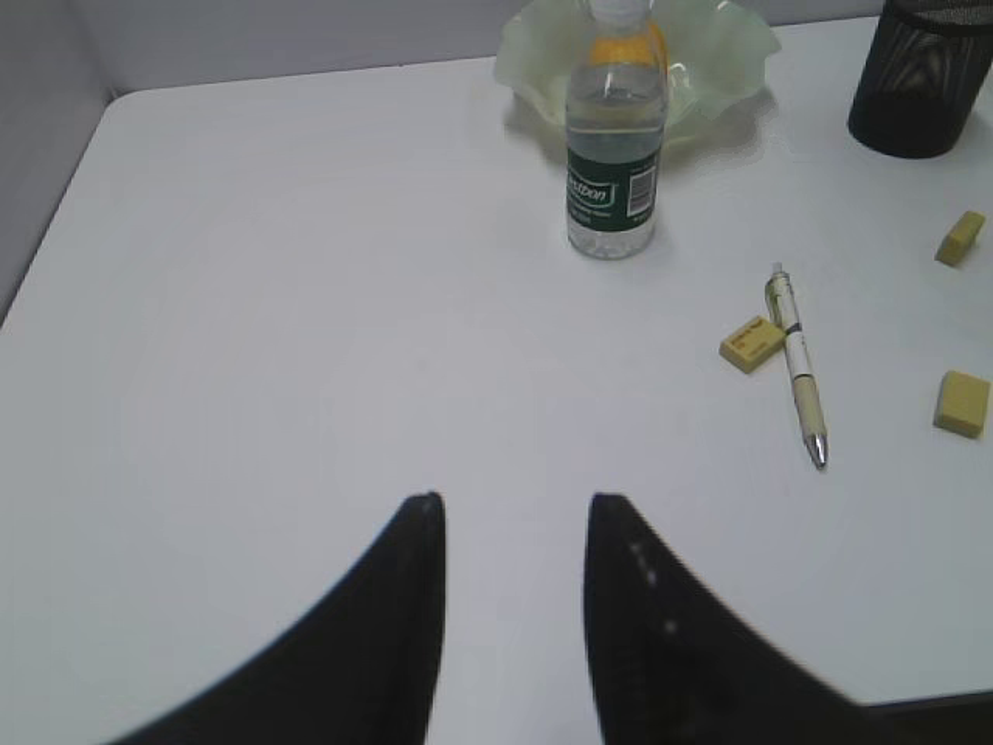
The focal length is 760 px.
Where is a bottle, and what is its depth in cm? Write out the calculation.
Pixel: (618, 93)
Edge pixels: (567, 129), (663, 129)
Apparent span = 663 - 567 = 96 px
Real span ~ 5.6 cm
Depth = focal length * real span / apparent span = 760 * 5.6 / 96 = 44.3 cm
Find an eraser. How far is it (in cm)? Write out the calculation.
Pixel: (761, 337)
Edge pixels: (739, 327), (764, 359)
Apparent span = sqrt((764 - 739)**2 + (359 - 327)**2) = 41 px
Real span ~ 2.3 cm
Depth = focal length * real span / apparent span = 760 * 2.3 / 41 = 42.6 cm
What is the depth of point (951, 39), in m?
0.491
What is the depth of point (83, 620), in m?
0.363
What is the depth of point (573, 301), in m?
0.481
